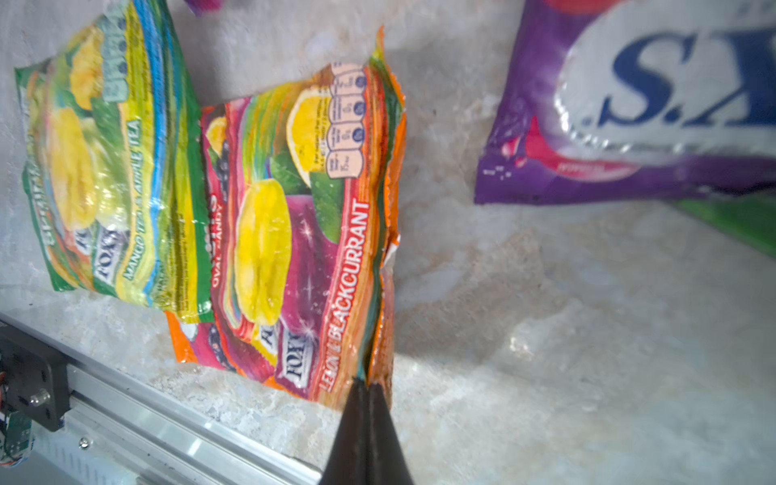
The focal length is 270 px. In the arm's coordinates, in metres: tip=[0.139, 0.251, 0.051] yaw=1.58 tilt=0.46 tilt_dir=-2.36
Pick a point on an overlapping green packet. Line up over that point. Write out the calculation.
Overlapping green packet: at (113, 168)
Going straight down, the gripper lands at: (392, 341)
Gap right in the picture ≈ -0.116 m
Gap up in the picture ≈ 0.078 m
Picture right, in the arm's axes = (cos(yaw), sin(yaw)) = (cos(1.58), sin(1.58)) = (-0.009, 1.000)
Picture up, in the arm's axes = (-sin(yaw), cos(yaw)) = (-1.000, -0.009)
Move = gap right × picture right + gap up × picture up = -0.116 × (-0.009, 1.000) + 0.078 × (-1.000, -0.009) = (-0.077, -0.117) m
New position = tip + move = (0.139, 0.251) + (-0.077, -0.117) = (0.062, 0.134) m
Distance to move = √((-0.077)² + (-0.117)²) = 0.140 m
Lined up already (within 0.02 m)? 0.140 ≥ 0.02, so no
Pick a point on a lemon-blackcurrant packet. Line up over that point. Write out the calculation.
Lemon-blackcurrant packet: at (294, 235)
Going straight down, the gripper lands at: (392, 341)
Gap right in the picture ≈ -0.027 m
Gap up in the picture ≈ 0.053 m
Picture right, in the arm's axes = (cos(yaw), sin(yaw)) = (cos(1.58), sin(1.58)) = (-0.009, 1.000)
Picture up, in the arm's axes = (-sin(yaw), cos(yaw)) = (-1.000, -0.009)
Move = gap right × picture right + gap up × picture up = -0.027 × (-0.009, 1.000) + 0.053 × (-1.000, -0.009) = (-0.053, -0.027) m
New position = tip + move = (0.139, 0.251) + (-0.053, -0.027) = (0.086, 0.224) m
Distance to move = √((-0.053)² + (-0.027)²) = 0.059 m
Lined up already (within 0.02 m)? 0.059 ≥ 0.02, so no
